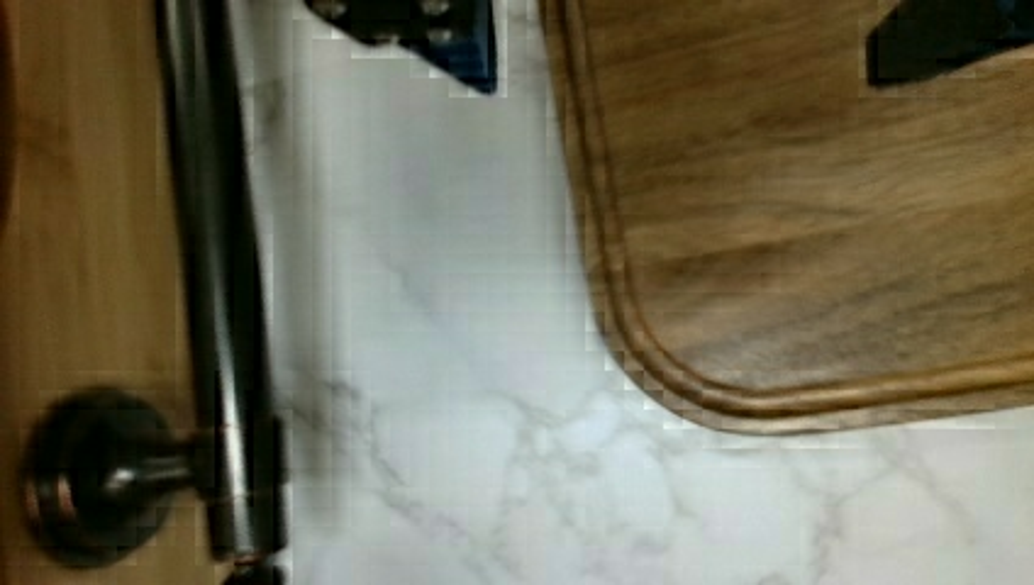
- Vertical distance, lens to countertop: 276 millimeters.
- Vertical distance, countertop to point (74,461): 105 millimeters.
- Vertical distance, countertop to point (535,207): 0 millimeters.
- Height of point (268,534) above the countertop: 87 millimeters.
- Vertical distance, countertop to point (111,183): 67 millimeters.
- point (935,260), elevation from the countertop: 16 millimeters.
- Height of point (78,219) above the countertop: 82 millimeters.
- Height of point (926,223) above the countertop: 16 millimeters.
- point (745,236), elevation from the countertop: 16 millimeters.
